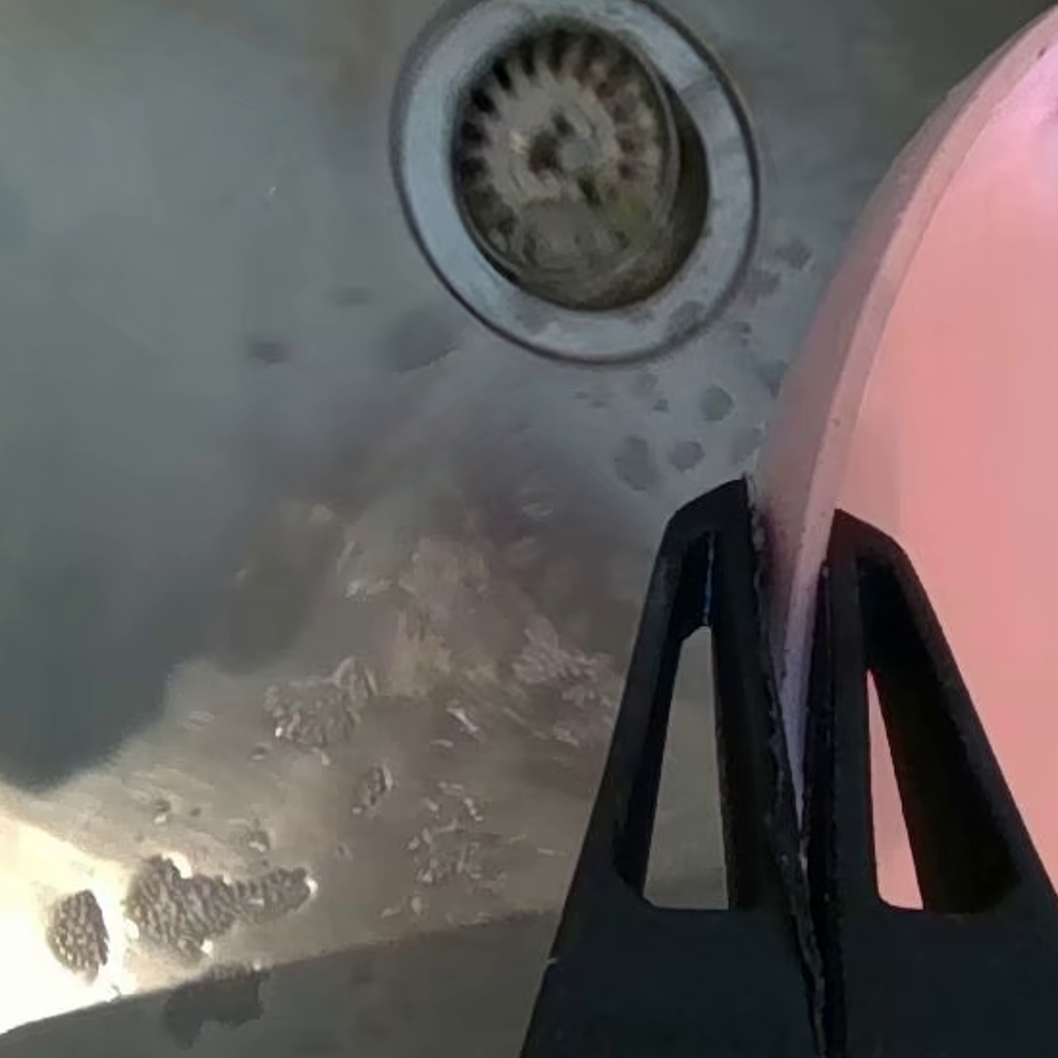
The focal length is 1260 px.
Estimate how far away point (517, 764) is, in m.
0.367
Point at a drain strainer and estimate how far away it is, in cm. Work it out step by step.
Position in the image: (573, 135)
Endpoints: (396, 166), (752, 166)
Apparent span = 752 − 396 = 356 px
Actual span ≈ 11.0 cm
Distance from the camera = focal length × actual span / apparent span = 1260 × 11.0 / 356 = 38.9 cm
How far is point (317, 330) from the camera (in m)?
0.350
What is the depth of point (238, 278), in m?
0.340
